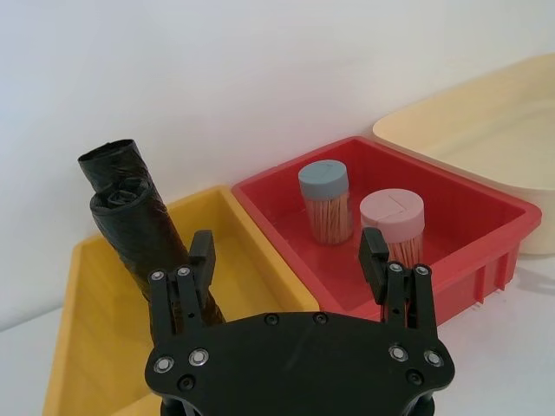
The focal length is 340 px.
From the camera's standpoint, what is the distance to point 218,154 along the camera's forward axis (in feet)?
1.369

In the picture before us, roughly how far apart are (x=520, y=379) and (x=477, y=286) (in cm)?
7.1

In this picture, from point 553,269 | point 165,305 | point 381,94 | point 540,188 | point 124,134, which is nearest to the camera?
point 165,305

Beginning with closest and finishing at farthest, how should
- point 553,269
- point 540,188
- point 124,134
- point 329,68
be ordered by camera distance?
1. point 540,188
2. point 553,269
3. point 124,134
4. point 329,68

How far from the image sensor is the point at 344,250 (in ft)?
1.268

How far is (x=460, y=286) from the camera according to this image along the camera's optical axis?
0.269m

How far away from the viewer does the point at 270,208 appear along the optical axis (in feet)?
1.466

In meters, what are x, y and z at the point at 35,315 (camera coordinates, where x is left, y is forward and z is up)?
(0.301, 0.420, -0.132)

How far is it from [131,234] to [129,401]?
162mm

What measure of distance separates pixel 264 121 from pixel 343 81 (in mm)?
114

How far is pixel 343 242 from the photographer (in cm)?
39.5

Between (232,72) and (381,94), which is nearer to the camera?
(232,72)

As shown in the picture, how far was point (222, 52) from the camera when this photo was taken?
1.176ft

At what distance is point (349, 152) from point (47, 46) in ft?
1.147

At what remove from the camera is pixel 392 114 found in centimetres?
47.6

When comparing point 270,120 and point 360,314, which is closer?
point 360,314

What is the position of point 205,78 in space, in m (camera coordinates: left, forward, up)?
(0.076, 0.367, 0.141)

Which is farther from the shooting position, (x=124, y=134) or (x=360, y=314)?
(x=124, y=134)

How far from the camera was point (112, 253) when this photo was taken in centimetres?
40.5

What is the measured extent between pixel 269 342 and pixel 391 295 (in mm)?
61

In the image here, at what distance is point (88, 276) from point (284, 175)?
253 mm

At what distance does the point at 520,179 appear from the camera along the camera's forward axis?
0.432m

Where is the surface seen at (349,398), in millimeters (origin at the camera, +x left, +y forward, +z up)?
(-20, 93, -52)
